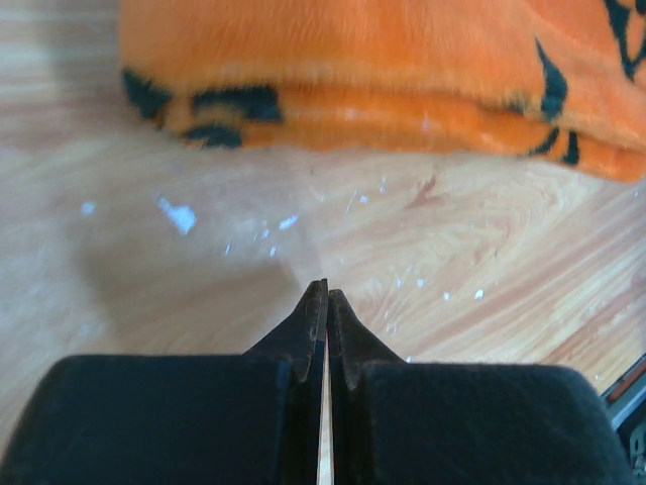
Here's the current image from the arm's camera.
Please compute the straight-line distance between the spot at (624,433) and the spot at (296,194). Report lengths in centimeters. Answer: about 36.7 centimeters
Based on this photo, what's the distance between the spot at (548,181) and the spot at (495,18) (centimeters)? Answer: about 17.3 centimeters
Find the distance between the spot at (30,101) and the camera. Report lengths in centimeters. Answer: about 11.5 centimeters
